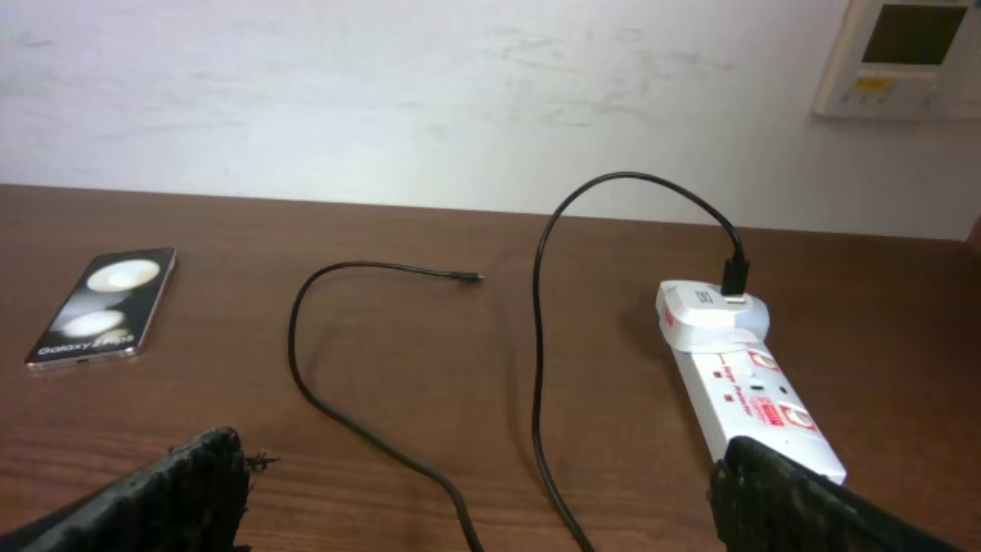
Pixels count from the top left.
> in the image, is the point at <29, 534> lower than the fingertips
Yes.
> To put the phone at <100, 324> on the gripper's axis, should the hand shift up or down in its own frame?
Shift down.
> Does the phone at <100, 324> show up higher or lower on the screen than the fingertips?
The phone at <100, 324> is higher in the frame.
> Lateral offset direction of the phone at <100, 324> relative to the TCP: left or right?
Should be left.
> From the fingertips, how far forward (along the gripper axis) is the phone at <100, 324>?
26.2 centimeters more.
